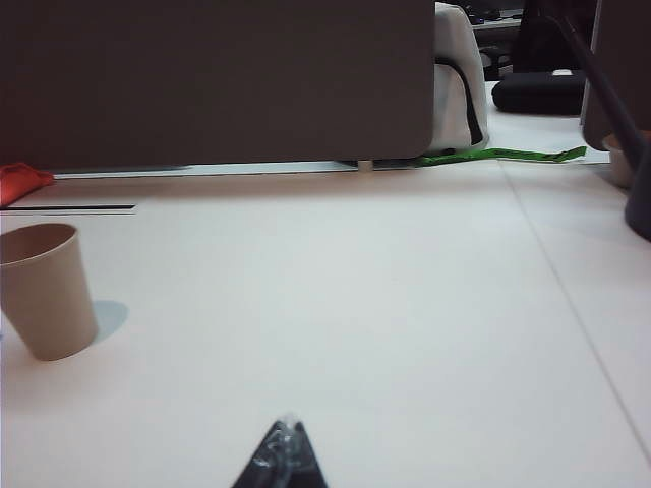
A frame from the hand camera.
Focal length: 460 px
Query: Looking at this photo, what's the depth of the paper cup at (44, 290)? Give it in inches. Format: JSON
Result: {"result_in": 13.5}
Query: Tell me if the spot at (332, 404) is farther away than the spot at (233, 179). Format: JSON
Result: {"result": false}
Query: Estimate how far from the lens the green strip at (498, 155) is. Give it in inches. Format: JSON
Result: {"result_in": 27.9}
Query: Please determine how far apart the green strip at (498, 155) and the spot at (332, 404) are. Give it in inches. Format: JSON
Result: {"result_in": 21.0}
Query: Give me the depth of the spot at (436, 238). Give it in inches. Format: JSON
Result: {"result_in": 19.6}
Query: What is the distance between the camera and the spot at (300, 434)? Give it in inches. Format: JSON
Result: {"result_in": 11.3}
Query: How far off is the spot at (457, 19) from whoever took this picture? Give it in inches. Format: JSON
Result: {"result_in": 26.5}
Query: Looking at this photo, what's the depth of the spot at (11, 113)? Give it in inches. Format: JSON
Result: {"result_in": 29.2}
